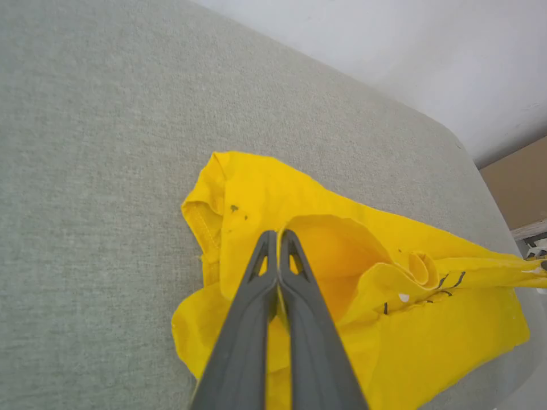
Find which of point (148, 40) and point (182, 201) lies farther from the camera.

That would be point (148, 40).

Does point (155, 331) sit beyond the 0.3 m mark from the camera? Return a boolean.

false

How far does point (250, 188) lie from the point of view of this shot?

Approximately 0.169 m.

Would point (35, 78) be more than 0.35 m from the camera in this shot? Return a boolean.

false

Distance of point (68, 48) from camera < 0.3 m? Return a boolean.

true

What depth would a depth sensor at the camera report for point (248, 167)?

Its depth is about 0.177 m.

Checking: how far is point (155, 331) from point (250, 188)?

About 0.090 m, straight-line.

